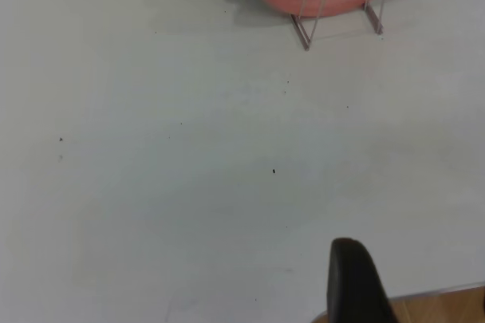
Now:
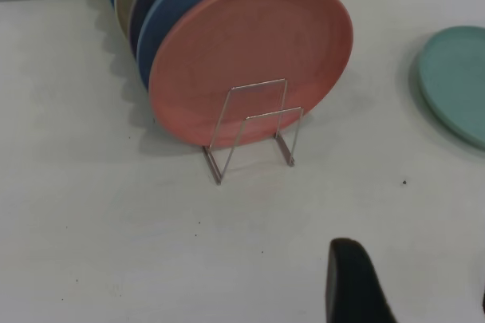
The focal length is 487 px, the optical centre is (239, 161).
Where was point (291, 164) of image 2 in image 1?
[379, 32]
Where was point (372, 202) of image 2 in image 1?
[463, 65]
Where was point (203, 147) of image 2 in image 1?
[293, 16]
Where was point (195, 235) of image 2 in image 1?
[284, 92]
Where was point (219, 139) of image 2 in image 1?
[308, 9]
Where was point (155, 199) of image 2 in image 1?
[248, 63]
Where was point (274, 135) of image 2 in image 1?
[362, 6]
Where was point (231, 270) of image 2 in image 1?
[317, 121]
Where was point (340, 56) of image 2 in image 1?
out of view
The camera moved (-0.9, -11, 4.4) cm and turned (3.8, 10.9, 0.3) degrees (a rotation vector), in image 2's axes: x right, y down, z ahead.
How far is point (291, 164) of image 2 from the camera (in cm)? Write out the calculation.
Same point in image 1: (379, 32)
Lens distortion: small
Without the rotation = (379, 32) rotated by (-3.8, -10.9, -0.3) degrees = (281, 69)
Disparity in y = 69 − 164 = -95 px
Pixels from centre = 69 − 161 = -92 px
Depth = (focal length × move down − pixels from centre × move ahead) / disparity = (487 × (-11) − (-92) × 4.4) / (-95) = (-5357 − (-404.8)) / (-95) = -4952.2 / (-95) = 52.1 cm
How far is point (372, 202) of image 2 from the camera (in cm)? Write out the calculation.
Same point in image 1: (463, 65)
Lens distortion: small
Without the rotation = (463, 65) rotated by (-3.8, -10.9, -0.3) degrees = (357, 102)
Disparity in y = 102 − 202 = -100 px
Pixels from centre = 102 − 161 = -59 px
Depth = (focal length × move down − pixels from centre × move ahead) / disparity = (487 × (-11) − (-59) × 4.4) / (-100) = (-5357 − (-259.6)) / (-100) = -5097.4 / (-100) = 51.0 cm
